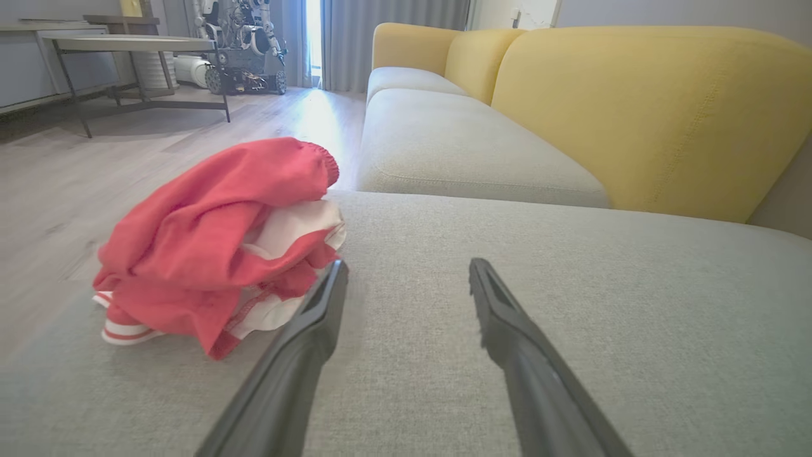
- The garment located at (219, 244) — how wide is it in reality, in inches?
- The garment located at (219, 244): about 6.1 in.
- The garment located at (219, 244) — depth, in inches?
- Approximately 6.4 in.
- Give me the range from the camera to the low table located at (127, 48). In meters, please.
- I'd say 1.454 m.
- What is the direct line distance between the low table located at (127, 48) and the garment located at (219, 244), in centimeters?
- That's roughly 207.0 cm.
